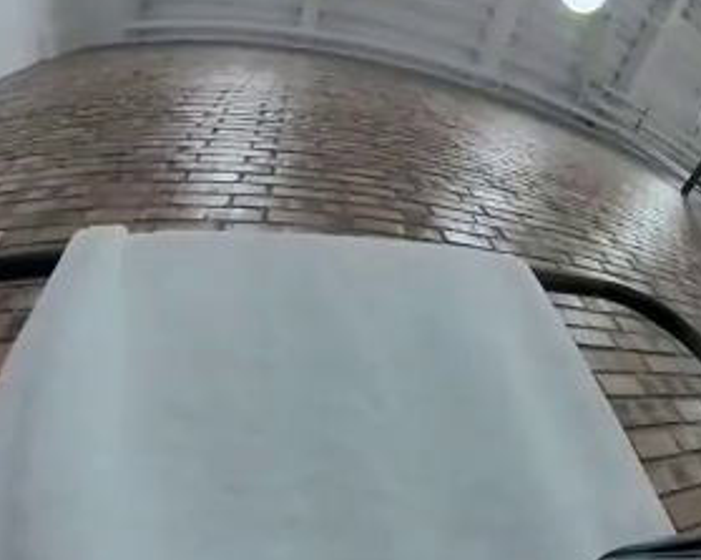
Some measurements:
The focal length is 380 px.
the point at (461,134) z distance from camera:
1741 mm
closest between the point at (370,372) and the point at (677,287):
the point at (370,372)
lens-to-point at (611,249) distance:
1071 mm
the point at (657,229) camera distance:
1496 mm
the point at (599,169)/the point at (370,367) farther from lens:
the point at (599,169)
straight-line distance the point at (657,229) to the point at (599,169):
818 mm
